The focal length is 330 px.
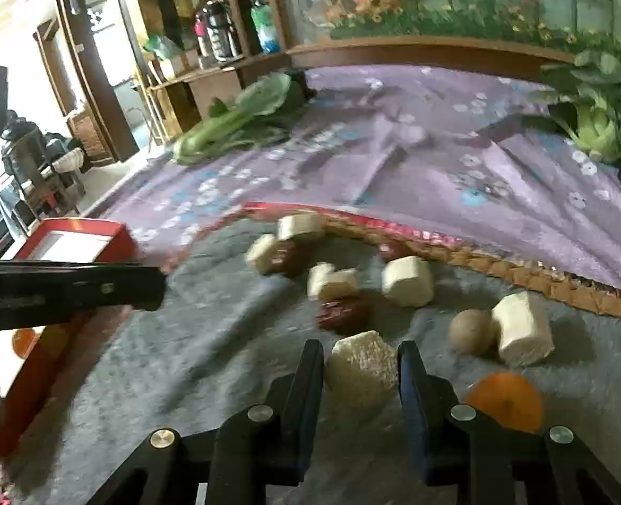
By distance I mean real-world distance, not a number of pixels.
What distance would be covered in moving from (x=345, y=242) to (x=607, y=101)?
0.310m

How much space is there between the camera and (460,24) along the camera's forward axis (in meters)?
0.910

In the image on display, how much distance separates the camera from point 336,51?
121.1 cm

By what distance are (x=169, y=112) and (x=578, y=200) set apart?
2328 millimetres

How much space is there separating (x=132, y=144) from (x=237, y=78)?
2.699 meters

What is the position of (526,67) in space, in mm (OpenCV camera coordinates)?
(724, -670, 824)

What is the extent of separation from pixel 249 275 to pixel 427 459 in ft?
0.592

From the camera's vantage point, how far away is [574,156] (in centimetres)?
25.0

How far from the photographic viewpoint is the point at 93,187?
3.009 m

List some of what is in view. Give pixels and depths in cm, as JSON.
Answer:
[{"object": "orange", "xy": [508, 401], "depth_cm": 9.9}, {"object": "pale rough chunk", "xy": [360, 371], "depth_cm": 10.9}]

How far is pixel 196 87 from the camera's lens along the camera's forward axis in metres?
1.557

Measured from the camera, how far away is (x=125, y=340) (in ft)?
0.687

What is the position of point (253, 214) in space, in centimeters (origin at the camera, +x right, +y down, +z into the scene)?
(-4.8, -3.2, 27.3)

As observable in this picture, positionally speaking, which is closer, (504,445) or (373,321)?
(504,445)

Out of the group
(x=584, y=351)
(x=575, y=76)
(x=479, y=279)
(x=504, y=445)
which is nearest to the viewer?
(x=504, y=445)

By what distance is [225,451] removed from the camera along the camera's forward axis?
63 millimetres

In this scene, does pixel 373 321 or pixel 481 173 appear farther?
pixel 481 173

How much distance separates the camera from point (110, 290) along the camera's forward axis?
5.20 inches
